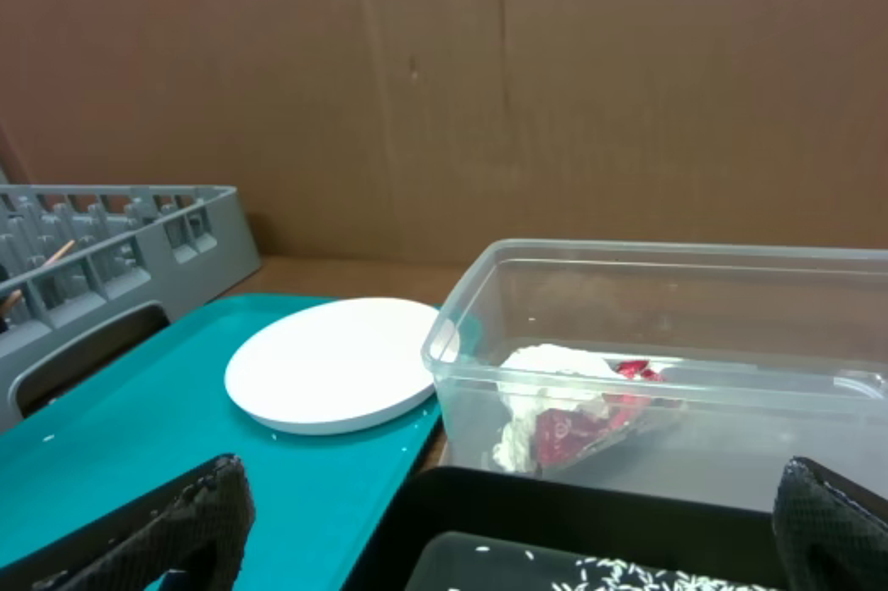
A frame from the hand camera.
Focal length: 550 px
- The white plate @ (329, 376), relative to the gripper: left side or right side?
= left
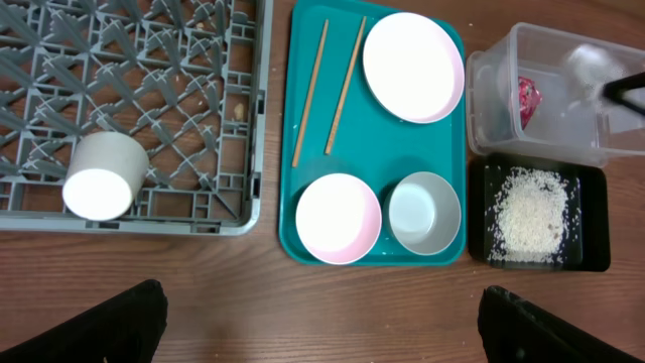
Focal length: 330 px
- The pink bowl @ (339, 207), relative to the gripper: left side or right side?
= right
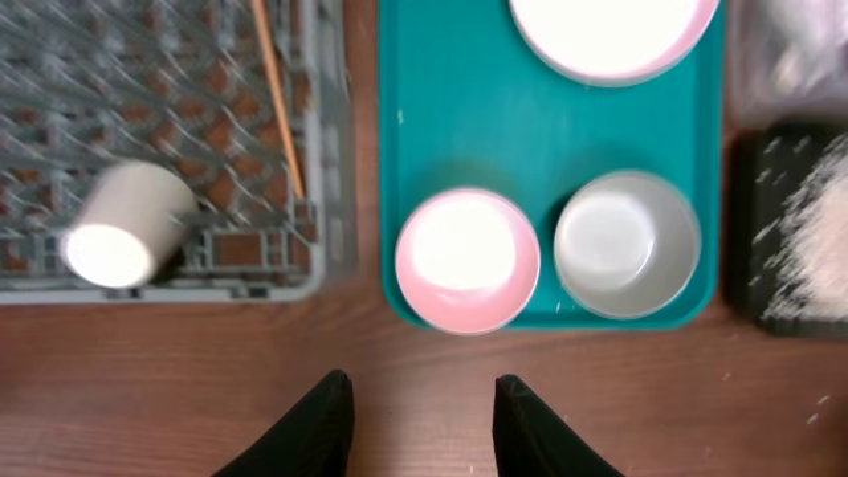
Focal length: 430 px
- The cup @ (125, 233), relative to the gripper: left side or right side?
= left
